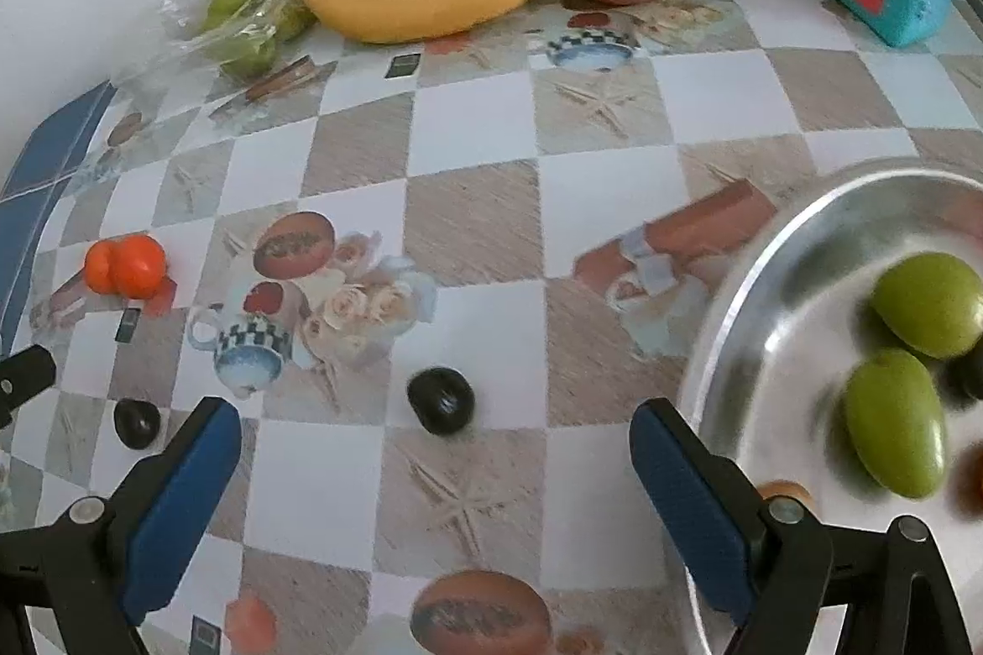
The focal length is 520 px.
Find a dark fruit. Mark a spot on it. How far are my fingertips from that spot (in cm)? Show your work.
Where the fingertips would meet: at (436, 403), depth ~ 12.9 cm
Dark fruit: at (441, 398), depth ~ 18.1 cm
Forward = object depth - fingertip depth = 18.1 - 12.9 = 5.2 cm
Right of the fingertips ~ 0.2 cm
Down from the fingertips ~ 1.2 cm
Total distance = sqrt(forward**2 + right**2 + down**2) = sqrt(5.2**2 + 0.2**2 + 1.2**2) = 5.3 cm
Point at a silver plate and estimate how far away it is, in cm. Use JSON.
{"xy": [791, 322], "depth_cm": 15.9}
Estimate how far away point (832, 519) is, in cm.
12.4
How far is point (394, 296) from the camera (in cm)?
23.1
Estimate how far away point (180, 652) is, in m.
0.176
